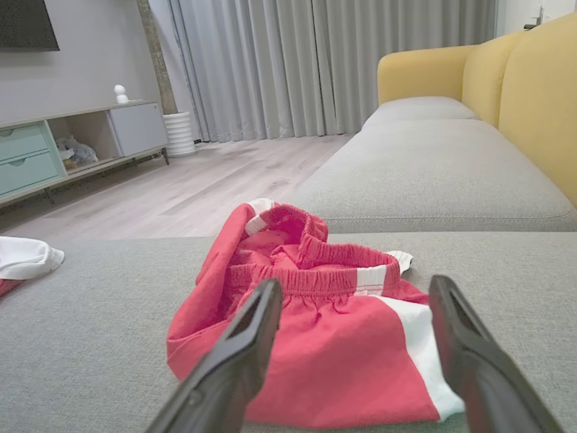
Prompt: Which one is closer to the lens, the point at [502, 24] or the point at [521, 120], in this image?
Response: point at [521, 120]

Prompt: how much deeper in the frame is the point at [162, 24] than the point at [377, 212]
Answer in meters. Number only.
Response: 3.17

Prompt: How much is the distance from the point at [162, 24] to the point at [93, 83] in meters? Number only.
Response: 1.15

